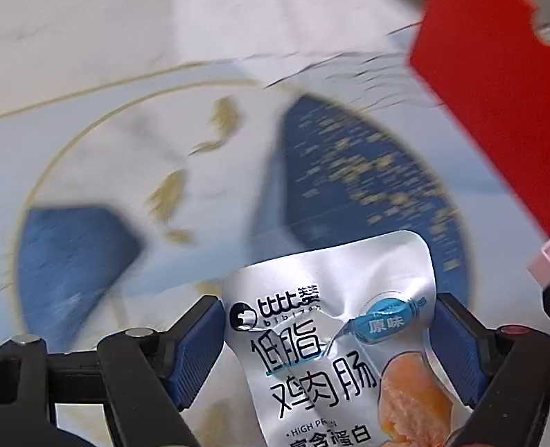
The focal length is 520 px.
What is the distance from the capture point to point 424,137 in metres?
0.330

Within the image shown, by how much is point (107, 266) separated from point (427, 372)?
0.168 m

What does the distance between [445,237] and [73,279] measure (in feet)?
0.663

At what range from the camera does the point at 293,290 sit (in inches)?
6.15

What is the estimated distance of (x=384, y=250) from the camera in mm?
154

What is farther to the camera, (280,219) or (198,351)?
(280,219)

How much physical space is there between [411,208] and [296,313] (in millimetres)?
161

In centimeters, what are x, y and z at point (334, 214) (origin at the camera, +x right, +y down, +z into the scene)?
(3.3, -0.5, 28.6)

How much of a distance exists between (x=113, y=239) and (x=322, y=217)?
0.113m

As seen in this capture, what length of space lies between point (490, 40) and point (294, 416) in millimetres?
252

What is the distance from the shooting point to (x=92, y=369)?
95 millimetres

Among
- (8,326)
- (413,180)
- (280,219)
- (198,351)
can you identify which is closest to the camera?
(198,351)

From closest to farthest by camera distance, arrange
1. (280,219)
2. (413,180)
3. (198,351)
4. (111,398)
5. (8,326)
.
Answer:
(111,398) < (198,351) < (8,326) < (280,219) < (413,180)

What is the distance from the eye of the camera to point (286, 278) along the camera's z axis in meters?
0.157

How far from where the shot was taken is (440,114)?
13.61 inches

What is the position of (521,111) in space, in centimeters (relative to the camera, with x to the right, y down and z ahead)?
(14.6, -6.5, 27.9)

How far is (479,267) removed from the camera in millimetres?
274

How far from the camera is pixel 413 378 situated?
0.482 ft

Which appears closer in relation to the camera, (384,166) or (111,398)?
(111,398)

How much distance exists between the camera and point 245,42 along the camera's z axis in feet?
1.206

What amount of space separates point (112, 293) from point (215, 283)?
5.2cm

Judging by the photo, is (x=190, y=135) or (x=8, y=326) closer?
(x=8, y=326)

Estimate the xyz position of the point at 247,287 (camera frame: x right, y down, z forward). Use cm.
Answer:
(-0.9, 2.0, 15.9)
